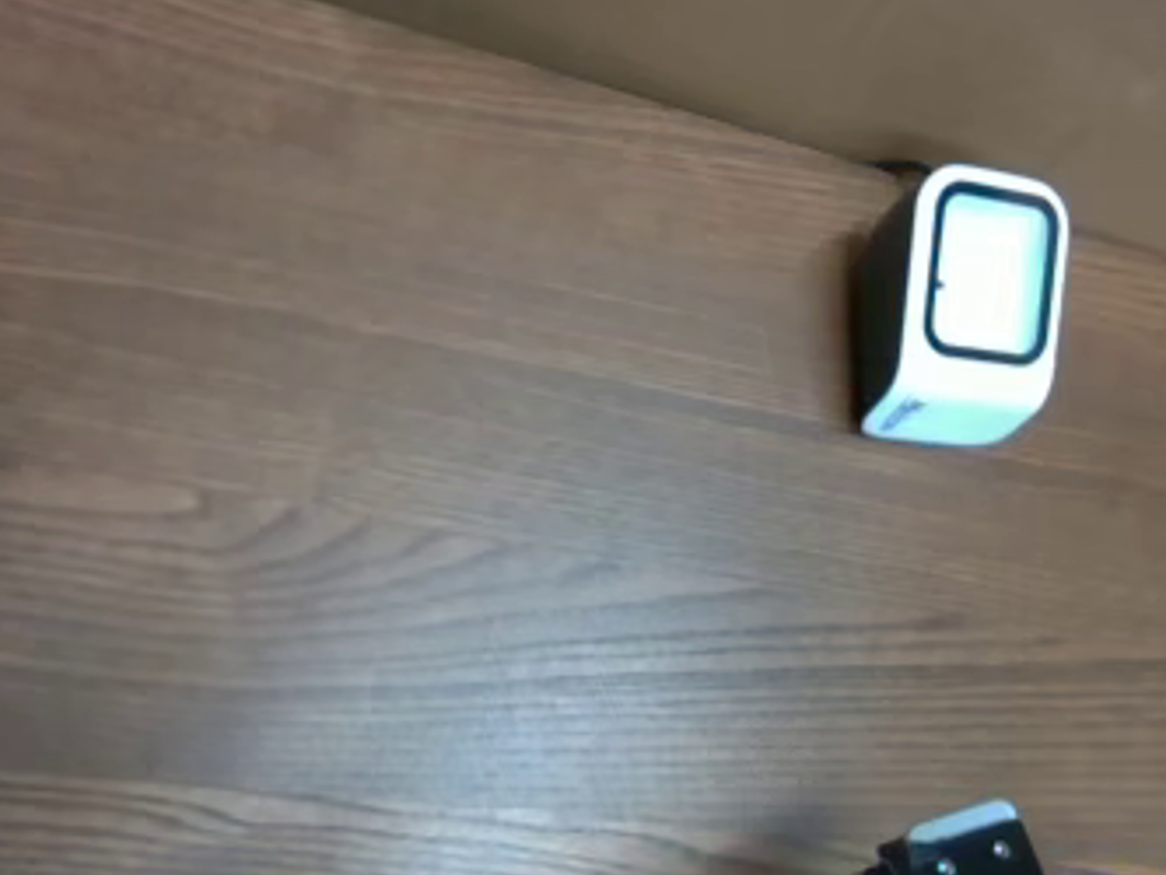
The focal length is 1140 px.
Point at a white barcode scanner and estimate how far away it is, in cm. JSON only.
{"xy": [961, 274], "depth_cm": 55.5}
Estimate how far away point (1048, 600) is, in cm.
63.2
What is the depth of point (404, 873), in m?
0.48
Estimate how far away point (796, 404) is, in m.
0.60
